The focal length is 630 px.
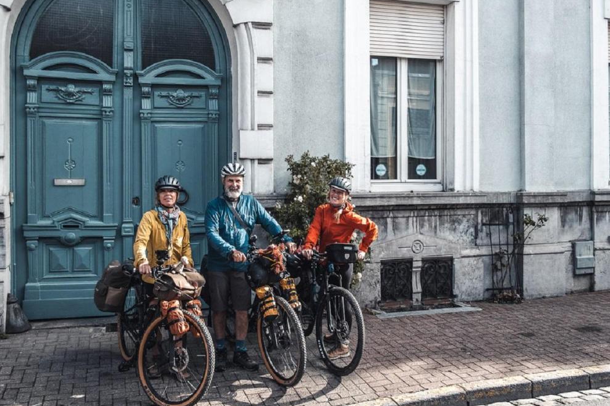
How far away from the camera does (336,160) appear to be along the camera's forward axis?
7.89 m

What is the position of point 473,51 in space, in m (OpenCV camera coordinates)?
(2.35, -2.12, 8.75)

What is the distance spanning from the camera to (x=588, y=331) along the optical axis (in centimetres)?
716

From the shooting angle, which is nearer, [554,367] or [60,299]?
[554,367]

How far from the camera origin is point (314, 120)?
8.05 metres

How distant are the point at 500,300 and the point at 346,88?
11.9 ft

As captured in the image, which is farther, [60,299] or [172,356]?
[60,299]

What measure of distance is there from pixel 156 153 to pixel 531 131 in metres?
5.23

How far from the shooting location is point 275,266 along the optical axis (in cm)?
549

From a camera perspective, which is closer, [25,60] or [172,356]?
[172,356]

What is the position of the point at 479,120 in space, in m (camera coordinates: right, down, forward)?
(2.46, -1.16, 8.84)

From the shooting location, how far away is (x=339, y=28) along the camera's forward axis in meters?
8.12

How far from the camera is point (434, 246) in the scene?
8.61 meters

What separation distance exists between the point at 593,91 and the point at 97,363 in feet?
25.8

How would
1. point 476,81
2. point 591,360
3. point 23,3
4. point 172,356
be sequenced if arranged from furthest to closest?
point 476,81 → point 23,3 → point 591,360 → point 172,356

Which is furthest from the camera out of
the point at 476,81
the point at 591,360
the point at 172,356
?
the point at 476,81

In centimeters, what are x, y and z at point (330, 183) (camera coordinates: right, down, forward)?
(25, -19, 619)

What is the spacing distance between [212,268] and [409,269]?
3529 millimetres

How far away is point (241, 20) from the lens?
759 cm

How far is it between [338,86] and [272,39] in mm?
1046

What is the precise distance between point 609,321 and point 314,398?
4.36 meters

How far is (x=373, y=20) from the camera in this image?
8500mm

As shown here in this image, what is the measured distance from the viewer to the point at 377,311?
8107 millimetres
